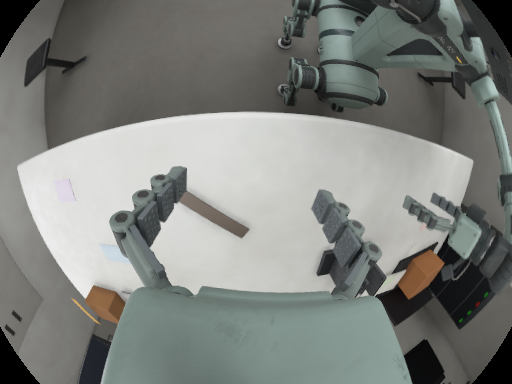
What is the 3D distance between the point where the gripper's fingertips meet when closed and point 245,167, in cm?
23.8

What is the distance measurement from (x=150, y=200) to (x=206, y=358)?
8.9cm

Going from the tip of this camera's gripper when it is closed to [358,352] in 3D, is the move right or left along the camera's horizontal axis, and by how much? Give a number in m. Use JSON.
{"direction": "right", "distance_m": 0.029}

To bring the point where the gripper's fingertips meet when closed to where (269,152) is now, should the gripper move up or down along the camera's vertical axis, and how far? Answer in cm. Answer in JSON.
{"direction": "up", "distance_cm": 8.4}

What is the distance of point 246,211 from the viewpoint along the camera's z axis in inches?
16.81

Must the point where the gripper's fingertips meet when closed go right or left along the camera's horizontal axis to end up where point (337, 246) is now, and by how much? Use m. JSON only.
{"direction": "right", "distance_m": 0.060}

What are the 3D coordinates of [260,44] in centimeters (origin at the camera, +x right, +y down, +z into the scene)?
(2.9, -93.7, 82.8)

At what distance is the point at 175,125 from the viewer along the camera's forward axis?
1.064 ft

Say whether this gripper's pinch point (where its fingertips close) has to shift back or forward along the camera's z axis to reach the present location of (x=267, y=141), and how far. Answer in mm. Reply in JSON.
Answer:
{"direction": "forward", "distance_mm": 213}

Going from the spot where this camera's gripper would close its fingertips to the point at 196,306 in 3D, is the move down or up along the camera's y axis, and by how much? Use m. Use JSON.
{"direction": "down", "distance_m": 0.031}

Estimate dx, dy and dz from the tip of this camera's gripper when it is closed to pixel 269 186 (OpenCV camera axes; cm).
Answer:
(3.4, -1.0, 25.7)

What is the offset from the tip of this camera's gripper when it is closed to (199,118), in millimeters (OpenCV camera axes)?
(-115, -150, 177)

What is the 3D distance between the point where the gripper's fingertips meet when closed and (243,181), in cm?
24.7

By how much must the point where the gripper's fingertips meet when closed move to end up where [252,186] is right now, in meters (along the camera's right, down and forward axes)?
(-0.006, -0.010, 0.252)

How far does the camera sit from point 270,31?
2.587ft

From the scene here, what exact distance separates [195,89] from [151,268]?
1140mm

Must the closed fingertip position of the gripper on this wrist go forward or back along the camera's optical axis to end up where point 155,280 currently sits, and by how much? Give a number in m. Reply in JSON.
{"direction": "back", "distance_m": 0.096}

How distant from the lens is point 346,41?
1.267 feet

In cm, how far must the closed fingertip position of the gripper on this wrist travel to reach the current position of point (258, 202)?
27.2

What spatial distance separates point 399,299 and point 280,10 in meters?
2.109
